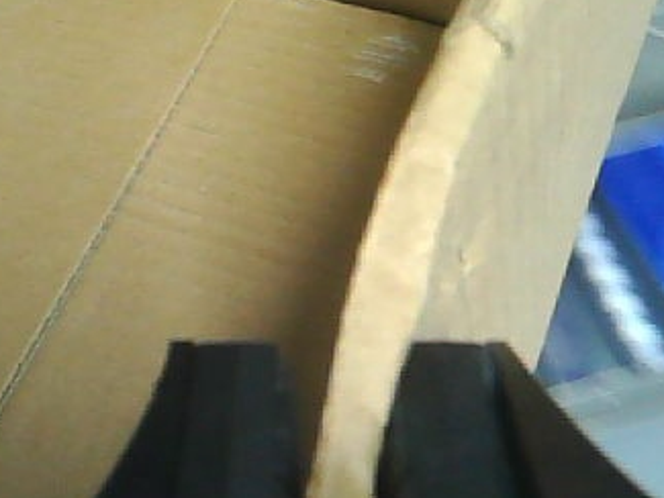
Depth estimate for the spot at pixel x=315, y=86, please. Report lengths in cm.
35.6 centimetres.
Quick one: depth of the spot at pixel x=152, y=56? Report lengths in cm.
37.6 centimetres.
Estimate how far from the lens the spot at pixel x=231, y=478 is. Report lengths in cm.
8.8 centimetres.
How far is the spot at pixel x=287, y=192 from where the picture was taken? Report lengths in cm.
33.8 centimetres.
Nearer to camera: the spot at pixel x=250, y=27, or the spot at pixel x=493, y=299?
The spot at pixel x=493, y=299.
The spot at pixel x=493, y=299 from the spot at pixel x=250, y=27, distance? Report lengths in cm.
24.2 centimetres.
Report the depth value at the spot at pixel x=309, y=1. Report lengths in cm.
37.0 centimetres.
